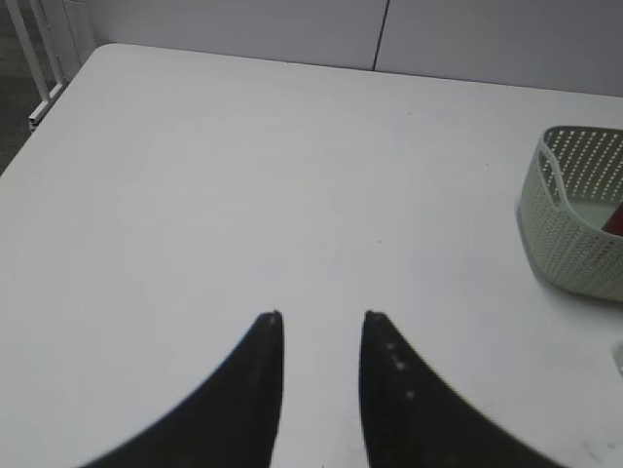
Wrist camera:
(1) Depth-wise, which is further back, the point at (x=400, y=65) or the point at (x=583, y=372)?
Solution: the point at (x=400, y=65)
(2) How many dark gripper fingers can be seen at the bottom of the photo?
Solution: There are two dark gripper fingers.
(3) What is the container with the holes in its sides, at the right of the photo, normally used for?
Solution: Holding or storing small items
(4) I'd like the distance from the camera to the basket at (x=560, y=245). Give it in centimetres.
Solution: 36.7 cm
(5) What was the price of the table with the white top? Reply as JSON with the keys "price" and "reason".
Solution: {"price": null, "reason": "The photo doesn't show what the table cost, so I can't tell."}
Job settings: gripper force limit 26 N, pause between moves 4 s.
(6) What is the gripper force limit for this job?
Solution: 26 N
